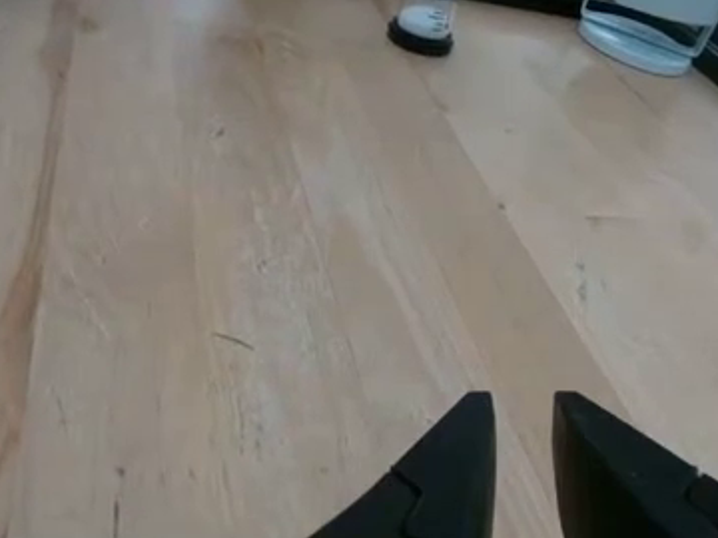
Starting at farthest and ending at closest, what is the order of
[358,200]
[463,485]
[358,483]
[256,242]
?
[358,200]
[256,242]
[358,483]
[463,485]

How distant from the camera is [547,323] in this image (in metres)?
0.253

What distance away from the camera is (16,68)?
1.063 feet

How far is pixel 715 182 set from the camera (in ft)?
1.273

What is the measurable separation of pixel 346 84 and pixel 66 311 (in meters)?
0.219

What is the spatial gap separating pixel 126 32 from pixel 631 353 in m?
0.308

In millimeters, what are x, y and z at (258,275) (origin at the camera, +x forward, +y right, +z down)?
(245, -36, 3)

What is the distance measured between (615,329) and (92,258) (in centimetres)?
20.0

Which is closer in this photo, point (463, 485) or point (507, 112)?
point (463, 485)

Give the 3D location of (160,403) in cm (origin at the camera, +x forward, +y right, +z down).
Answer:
(19.6, -5.7, 3.9)

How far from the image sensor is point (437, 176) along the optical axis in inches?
12.76

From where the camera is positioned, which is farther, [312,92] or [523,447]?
[312,92]

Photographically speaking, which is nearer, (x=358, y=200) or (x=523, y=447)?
(x=523, y=447)

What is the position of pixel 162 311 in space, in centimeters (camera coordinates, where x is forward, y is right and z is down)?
(22.4, -6.3, 1.4)

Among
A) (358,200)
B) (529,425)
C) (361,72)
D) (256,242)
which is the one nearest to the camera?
(529,425)

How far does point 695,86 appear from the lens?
1.711 ft

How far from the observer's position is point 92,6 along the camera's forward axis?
391 mm

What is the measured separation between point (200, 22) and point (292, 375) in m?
0.272

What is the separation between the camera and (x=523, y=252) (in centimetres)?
28.8

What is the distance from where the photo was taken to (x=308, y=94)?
1.190ft

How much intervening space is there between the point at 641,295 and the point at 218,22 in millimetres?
294

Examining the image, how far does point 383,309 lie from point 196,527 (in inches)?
4.05

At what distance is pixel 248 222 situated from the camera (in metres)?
0.268
